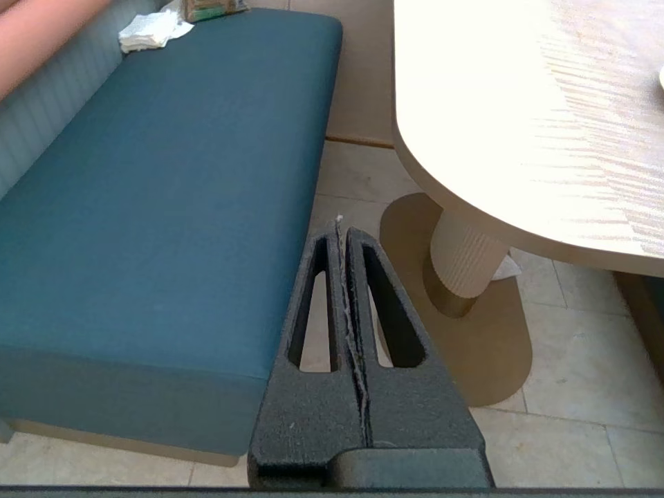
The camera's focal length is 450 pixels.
Prompt: Depth check: is the spot at pixel <296, 74> in front of the teal padded bench seat at <144, 194> from the camera's point of view? True or false?
Response: false

Prompt: what depth is the spot at pixel <644, 316> at
Measure in cm. Answer in a sentence.
Response: That's 129.6 cm.

Prompt: So which is further, the spot at pixel <632, 202> or the spot at pixel <252, 213>? Answer in a sentence.
Response: The spot at pixel <252, 213> is the farther one.

